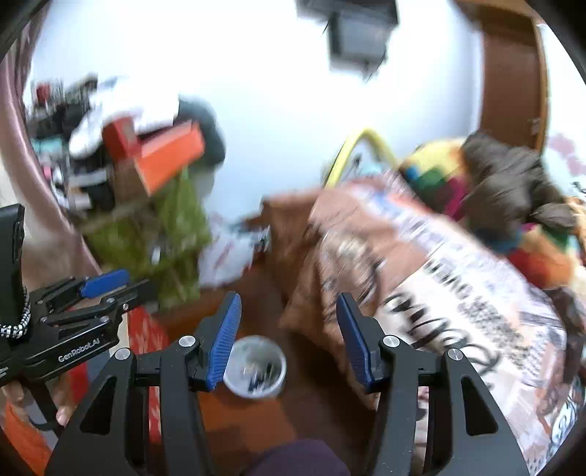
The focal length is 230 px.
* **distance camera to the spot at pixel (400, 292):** 37.8 centimeters
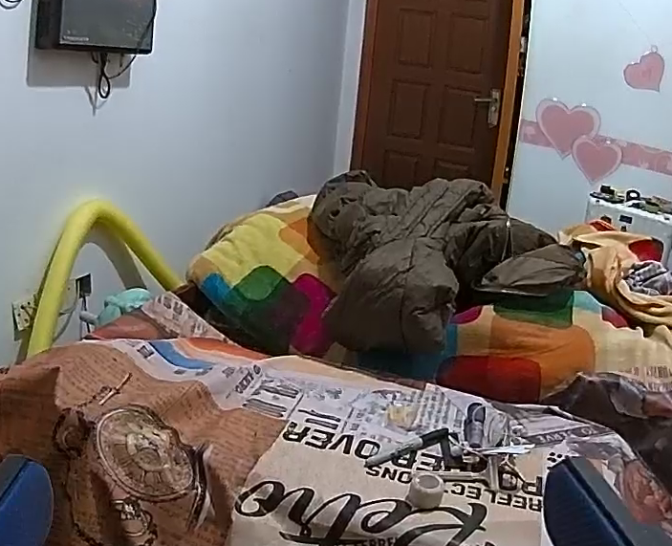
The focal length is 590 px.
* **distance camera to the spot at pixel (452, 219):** 104.5 centimeters
